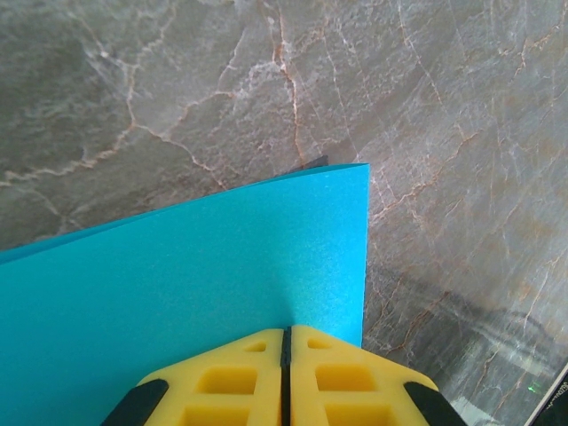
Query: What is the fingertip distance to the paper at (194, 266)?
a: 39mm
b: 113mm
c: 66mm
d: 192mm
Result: a: 39mm
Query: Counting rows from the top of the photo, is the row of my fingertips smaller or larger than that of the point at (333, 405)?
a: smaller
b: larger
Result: a: smaller
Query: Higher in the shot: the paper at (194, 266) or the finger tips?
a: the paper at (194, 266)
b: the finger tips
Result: a: the paper at (194, 266)
